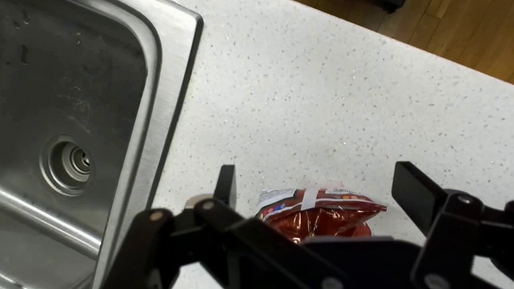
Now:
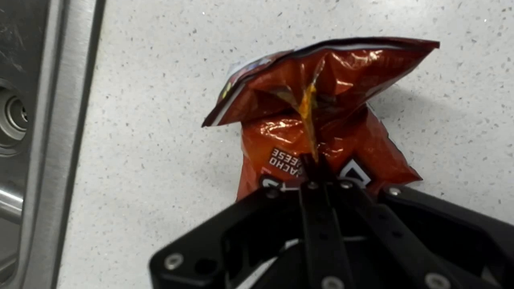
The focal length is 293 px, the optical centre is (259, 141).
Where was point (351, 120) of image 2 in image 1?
hidden
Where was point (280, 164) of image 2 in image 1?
hidden
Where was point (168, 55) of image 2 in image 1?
[215, 170]
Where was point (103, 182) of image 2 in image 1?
hidden
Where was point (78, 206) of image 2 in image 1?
hidden
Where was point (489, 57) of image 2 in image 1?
hidden
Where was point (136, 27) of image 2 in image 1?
[194, 149]
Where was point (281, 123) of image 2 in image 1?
hidden
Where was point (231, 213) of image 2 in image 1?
on the gripper
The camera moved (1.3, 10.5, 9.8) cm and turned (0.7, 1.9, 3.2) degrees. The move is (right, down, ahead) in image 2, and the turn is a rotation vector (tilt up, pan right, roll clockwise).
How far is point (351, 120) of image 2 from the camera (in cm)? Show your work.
Match in image 1: hidden, so can't triangulate
Estimated depth: about 15.7 cm
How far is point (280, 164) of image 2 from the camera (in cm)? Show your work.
Match in image 1: hidden, so can't triangulate
Estimated depth: about 15.9 cm
